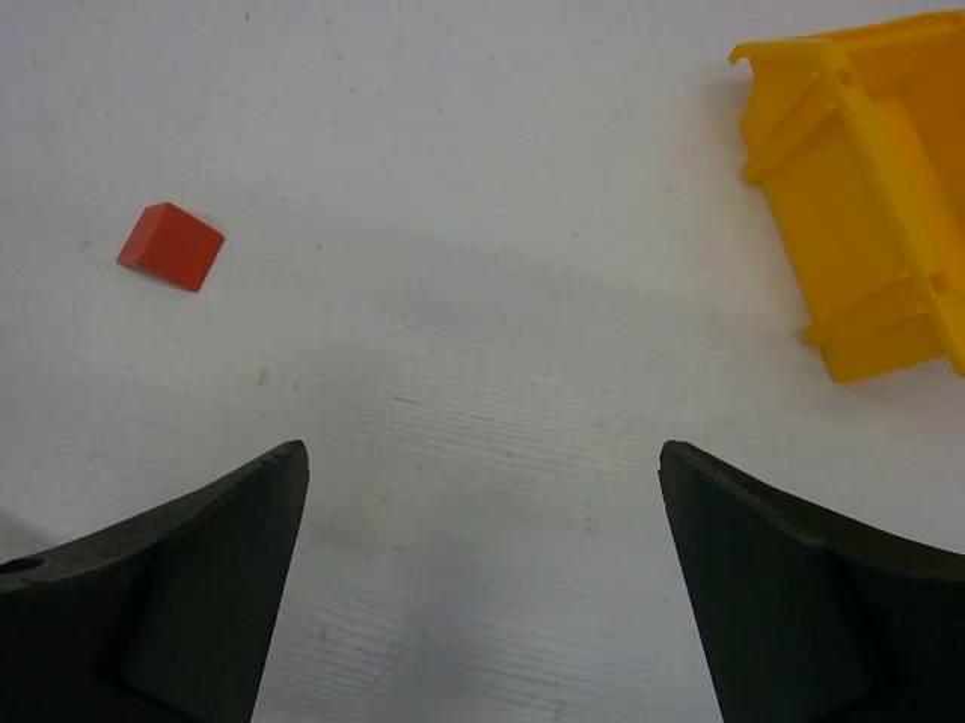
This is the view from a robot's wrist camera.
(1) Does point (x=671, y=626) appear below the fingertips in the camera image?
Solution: yes
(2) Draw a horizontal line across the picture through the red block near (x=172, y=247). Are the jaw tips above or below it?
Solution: below
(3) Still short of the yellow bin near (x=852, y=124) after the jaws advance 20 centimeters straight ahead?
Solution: no
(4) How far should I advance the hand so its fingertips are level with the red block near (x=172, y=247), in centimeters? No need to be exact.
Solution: about 12 centimeters
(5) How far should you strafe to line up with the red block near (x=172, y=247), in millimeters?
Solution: left 134 millimeters
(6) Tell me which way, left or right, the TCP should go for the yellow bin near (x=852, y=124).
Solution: right
